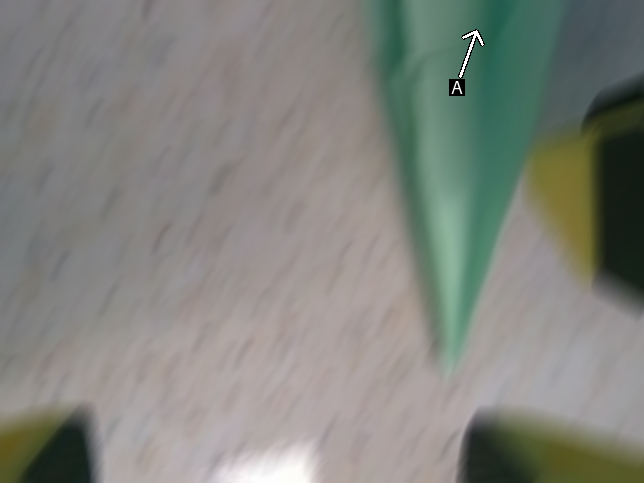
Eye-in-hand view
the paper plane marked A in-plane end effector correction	Right by 6 cm, up by 2 cm.
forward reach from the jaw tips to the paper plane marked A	15 cm.
